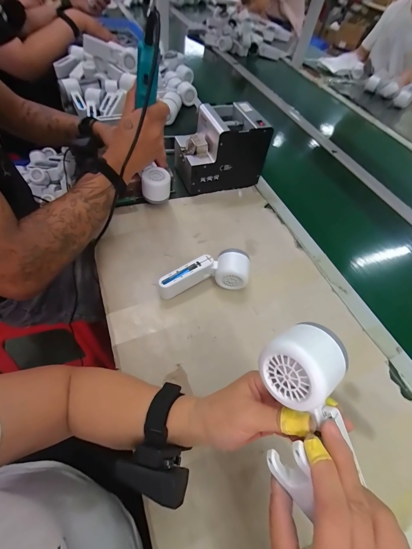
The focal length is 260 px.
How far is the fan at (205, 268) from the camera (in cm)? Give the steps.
Edge pixels: (158, 280), (249, 268)
Physical size ≈ 16.2 cm
Size in pixels = √((249 - 158)² + (280 - 268)²) = 92 px
Depth = focal length · physical size / size in pixels = 260 · 16.2 / 92 = 45.8 cm
